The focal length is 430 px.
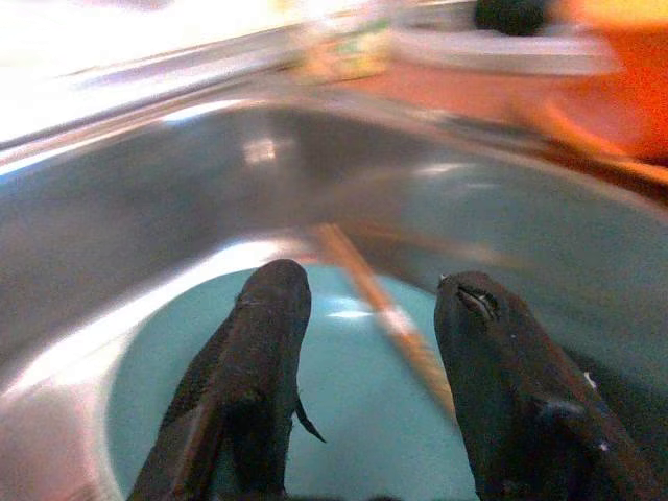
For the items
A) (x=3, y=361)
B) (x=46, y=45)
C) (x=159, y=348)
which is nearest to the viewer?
(x=159, y=348)

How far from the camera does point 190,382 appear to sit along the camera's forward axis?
2.51 inches

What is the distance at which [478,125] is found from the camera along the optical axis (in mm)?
270

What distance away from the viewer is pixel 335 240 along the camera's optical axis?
37.2 cm

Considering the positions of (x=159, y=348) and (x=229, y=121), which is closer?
(x=159, y=348)

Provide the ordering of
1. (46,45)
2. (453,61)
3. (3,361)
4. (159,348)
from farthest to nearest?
(453,61) → (46,45) → (3,361) → (159,348)

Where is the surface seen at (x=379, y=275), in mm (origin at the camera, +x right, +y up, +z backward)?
(33, -17, -339)

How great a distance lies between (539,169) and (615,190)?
1.51 inches

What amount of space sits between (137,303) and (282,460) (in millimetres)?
309

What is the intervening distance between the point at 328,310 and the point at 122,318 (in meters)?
0.162

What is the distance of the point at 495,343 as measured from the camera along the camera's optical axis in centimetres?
6.9

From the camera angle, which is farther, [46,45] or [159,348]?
[46,45]

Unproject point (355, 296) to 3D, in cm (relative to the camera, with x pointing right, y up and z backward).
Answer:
(1.3, -3.3, -32.2)

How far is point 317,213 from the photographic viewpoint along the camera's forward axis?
373mm

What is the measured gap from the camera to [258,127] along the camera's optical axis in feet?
1.134

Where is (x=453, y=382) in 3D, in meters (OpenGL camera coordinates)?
(0.024, -0.026, -0.087)

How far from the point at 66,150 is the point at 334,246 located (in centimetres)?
21.1

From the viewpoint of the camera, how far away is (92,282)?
0.319 metres

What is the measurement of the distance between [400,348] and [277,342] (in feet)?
0.754

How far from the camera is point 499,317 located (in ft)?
0.246

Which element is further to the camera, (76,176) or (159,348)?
(76,176)

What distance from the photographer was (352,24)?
0.357 m

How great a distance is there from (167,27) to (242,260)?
22.2 cm
